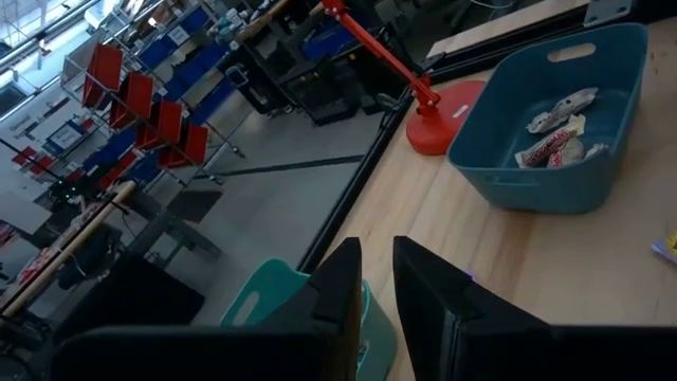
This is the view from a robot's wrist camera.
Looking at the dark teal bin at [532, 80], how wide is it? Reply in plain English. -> Something like 15.5 cm.
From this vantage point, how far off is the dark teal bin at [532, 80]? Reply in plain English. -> The camera is 42.7 cm from the dark teal bin at [532, 80].
